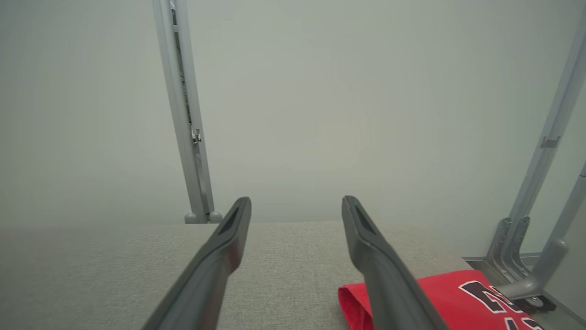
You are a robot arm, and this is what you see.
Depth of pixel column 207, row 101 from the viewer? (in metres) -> 0.608 metres
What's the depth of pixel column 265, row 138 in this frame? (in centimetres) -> 64.2 centimetres
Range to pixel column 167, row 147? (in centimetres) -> 64.3 centimetres
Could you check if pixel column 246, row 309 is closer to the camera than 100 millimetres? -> no
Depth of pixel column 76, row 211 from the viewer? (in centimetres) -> 71.4 centimetres
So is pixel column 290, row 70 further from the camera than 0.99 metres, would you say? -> no
